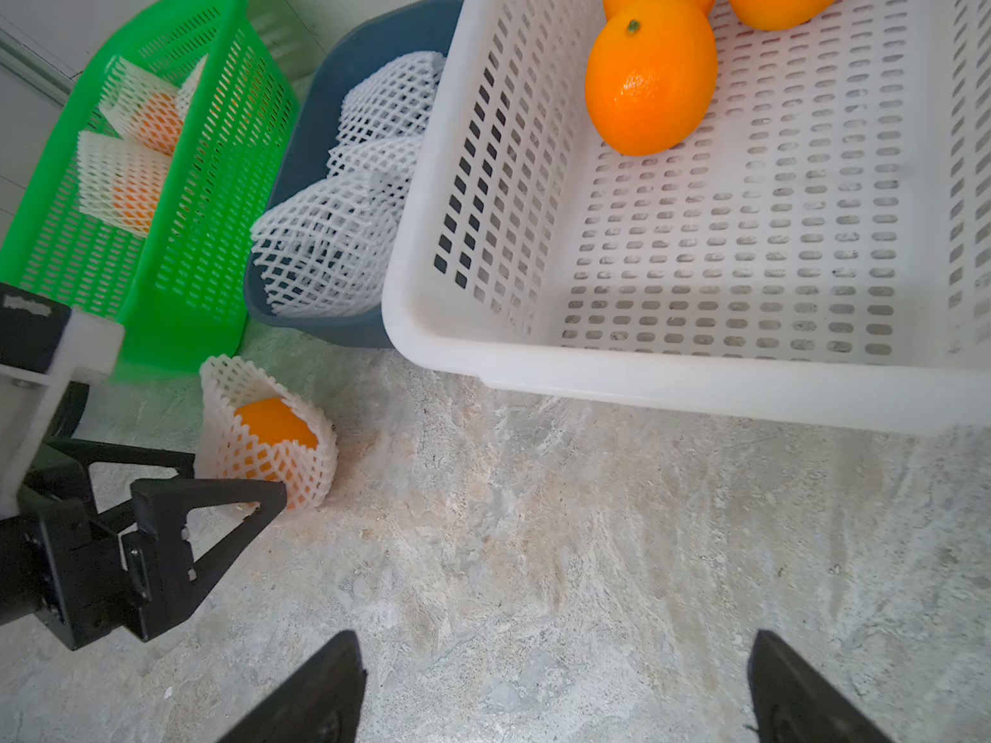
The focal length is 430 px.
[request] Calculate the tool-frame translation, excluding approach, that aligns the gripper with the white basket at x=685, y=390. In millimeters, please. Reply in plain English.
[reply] Move the gripper 43 millimeters to the right and 29 millimeters up.
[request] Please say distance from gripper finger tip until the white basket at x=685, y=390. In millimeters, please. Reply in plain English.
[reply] Close to 83 millimeters.
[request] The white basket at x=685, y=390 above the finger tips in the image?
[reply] Yes.
